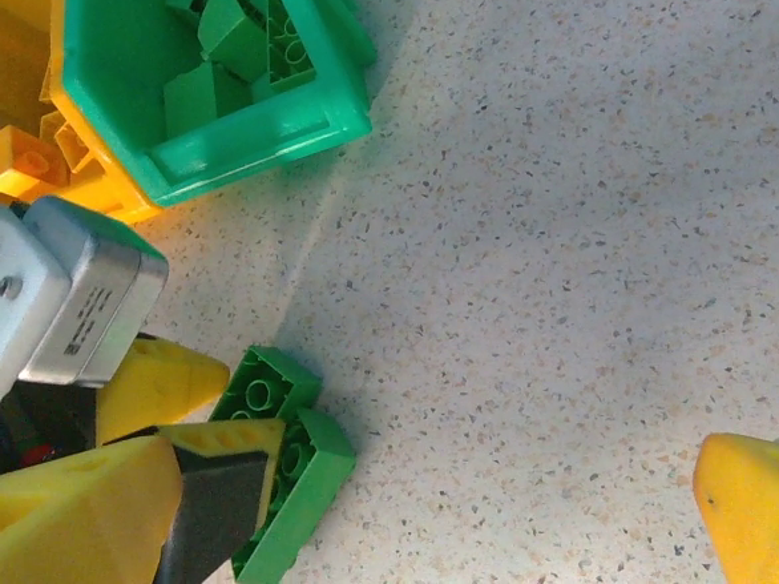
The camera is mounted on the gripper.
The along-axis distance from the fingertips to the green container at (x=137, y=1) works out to 23.2 centimetres.
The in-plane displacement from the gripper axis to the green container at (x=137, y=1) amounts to 15.3 centimetres to the left and 7.9 centimetres up.
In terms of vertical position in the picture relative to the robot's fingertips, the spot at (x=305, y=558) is further down.
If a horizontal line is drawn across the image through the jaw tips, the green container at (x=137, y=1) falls above it.
